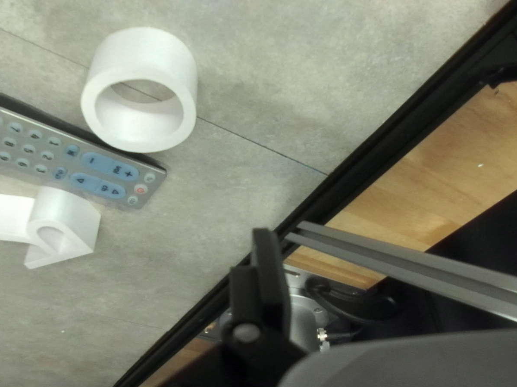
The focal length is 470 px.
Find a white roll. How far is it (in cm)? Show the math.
Position in the image: (142, 54)
Opposite edges: (136, 152), (141, 27)
Apparent size = √((141 − 136)² + (152 − 27)²) = 125 px
Actual size ≈ 7.2 cm
Distance from the camera = focal length × actual size ÷ apparent size = 470 × 7.2 ÷ 125 = 27.1 cm
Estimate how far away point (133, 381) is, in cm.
66.2
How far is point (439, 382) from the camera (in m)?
0.08
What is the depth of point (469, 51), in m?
0.28
